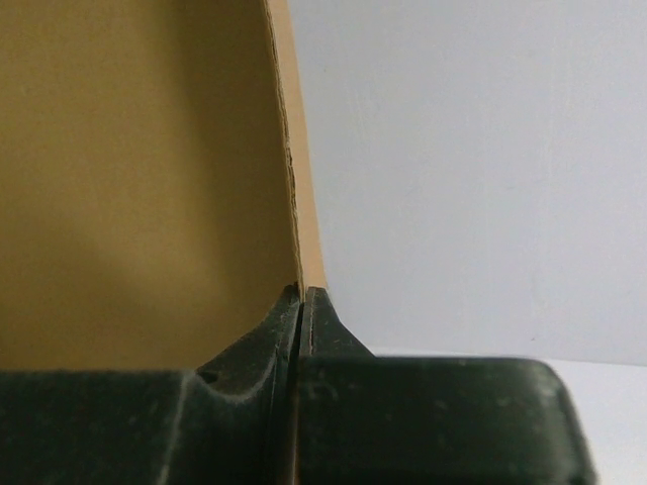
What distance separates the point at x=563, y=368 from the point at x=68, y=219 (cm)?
The point at x=563, y=368 and the point at x=68, y=219 sit about 62.8 centimeters from each other.

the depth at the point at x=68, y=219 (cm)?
Along the camera's viewing axis, the point at x=68, y=219 is 20.6 centimeters out.

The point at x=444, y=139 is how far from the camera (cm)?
The distance between the camera and the point at x=444, y=139 comes out to 48.4 centimeters.

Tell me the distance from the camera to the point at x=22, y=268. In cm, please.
From where the picture was taken, the point at x=22, y=268 is about 22.0 centimeters away.

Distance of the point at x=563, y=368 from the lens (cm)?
The estimated depth of the point at x=563, y=368 from the camera is 60.2 centimeters.

